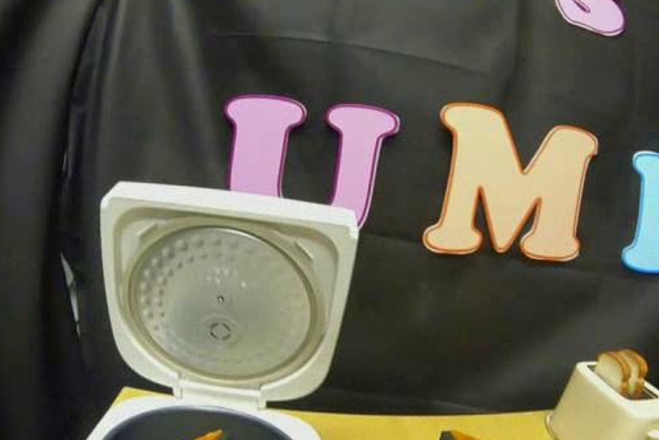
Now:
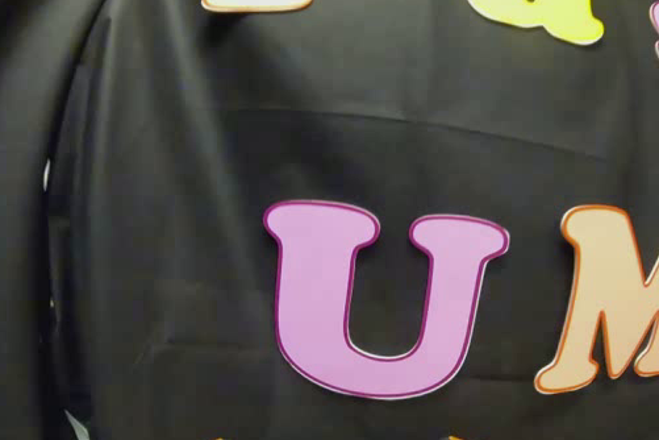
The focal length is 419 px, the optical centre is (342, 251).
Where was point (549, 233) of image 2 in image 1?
[434, 122]
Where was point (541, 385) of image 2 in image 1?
[429, 242]
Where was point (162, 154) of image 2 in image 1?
[156, 66]
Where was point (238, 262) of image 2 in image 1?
[205, 142]
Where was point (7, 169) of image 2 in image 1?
[44, 74]
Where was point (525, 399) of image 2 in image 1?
[421, 259]
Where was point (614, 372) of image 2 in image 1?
[499, 245]
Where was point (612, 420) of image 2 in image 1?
[507, 297]
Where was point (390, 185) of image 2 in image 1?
[314, 84]
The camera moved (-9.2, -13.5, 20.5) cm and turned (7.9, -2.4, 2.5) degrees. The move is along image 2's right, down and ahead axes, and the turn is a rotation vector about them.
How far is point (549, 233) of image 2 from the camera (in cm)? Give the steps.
In image 1: (434, 122)
Lens distortion: too large to triangulate
Depth ~ 50.0 cm
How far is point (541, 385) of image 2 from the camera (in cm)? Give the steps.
In image 1: (429, 242)
Lens distortion: too large to triangulate
Depth ~ 51.3 cm
